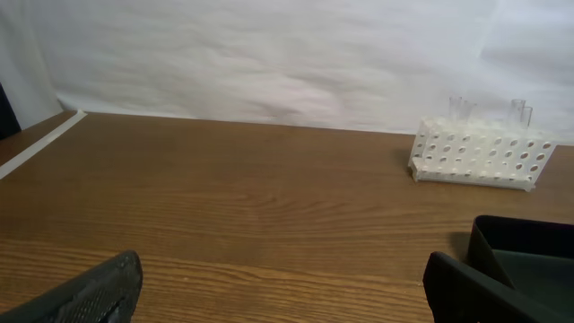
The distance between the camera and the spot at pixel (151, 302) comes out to twenty-seven centimetres.
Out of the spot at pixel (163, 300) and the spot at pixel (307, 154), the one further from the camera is the spot at pixel (307, 154).
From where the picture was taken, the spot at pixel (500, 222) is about thirty-two centimetres away.
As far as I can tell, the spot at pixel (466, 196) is forty-three centimetres from the camera.
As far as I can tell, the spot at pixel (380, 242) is thirty-five centimetres from the camera.
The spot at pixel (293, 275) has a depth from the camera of thirty centimetres.
